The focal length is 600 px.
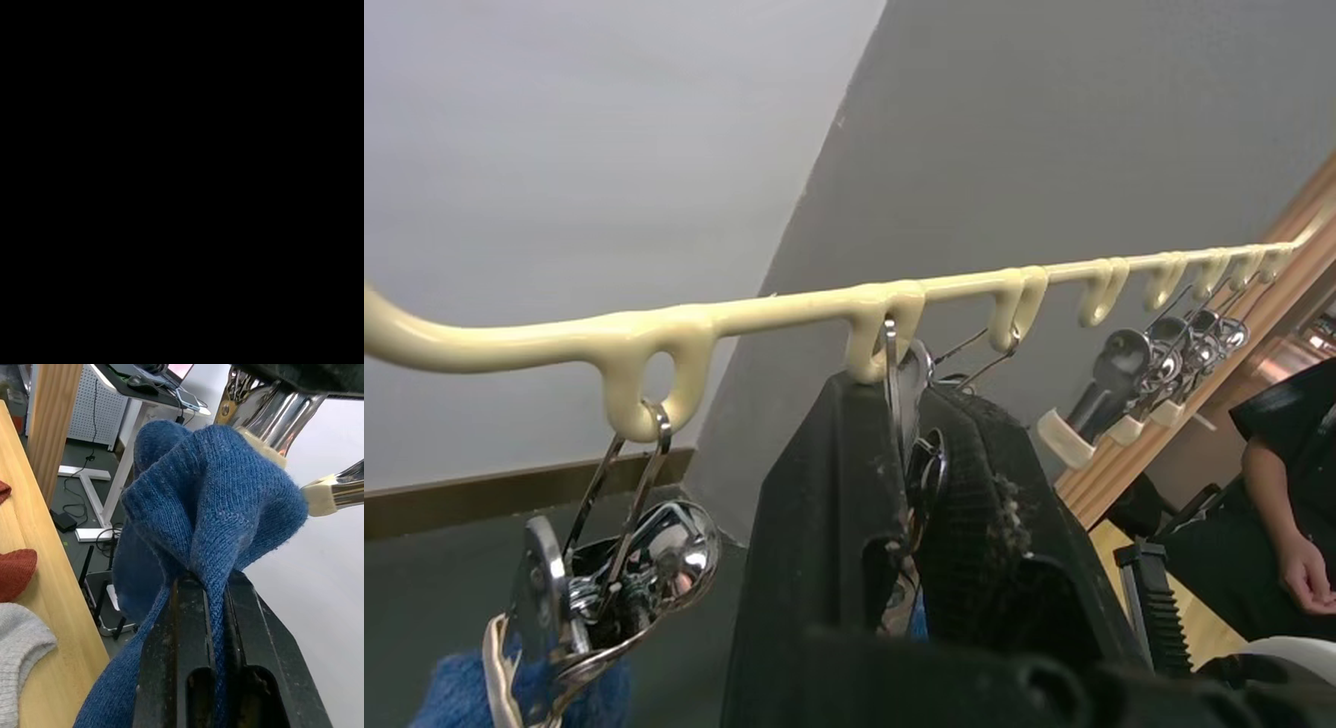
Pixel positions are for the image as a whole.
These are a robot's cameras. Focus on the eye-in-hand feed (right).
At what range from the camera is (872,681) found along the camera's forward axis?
51 millimetres

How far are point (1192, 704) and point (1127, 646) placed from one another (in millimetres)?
10

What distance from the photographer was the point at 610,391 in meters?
0.08

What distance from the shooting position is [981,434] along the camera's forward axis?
75mm

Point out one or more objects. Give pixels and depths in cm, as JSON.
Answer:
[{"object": "clip", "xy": [908, 399], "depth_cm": 9.0}]

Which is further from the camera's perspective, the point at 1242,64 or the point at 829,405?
the point at 1242,64

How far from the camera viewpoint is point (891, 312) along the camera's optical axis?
95 millimetres

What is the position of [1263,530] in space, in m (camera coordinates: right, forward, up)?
(0.724, 1.024, -0.289)

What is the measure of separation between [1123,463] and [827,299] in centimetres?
50.2

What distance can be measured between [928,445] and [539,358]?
51mm

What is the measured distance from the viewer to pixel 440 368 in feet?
0.22

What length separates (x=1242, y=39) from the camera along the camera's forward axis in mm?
575

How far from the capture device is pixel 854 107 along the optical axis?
0.90m

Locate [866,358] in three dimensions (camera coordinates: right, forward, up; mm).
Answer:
(3, 91, 1)

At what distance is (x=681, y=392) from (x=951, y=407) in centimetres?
3.8

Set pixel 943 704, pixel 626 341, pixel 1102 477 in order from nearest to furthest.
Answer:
pixel 943 704 < pixel 626 341 < pixel 1102 477

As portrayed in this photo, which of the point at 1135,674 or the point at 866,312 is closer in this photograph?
the point at 1135,674

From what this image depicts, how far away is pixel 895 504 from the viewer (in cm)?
6.6
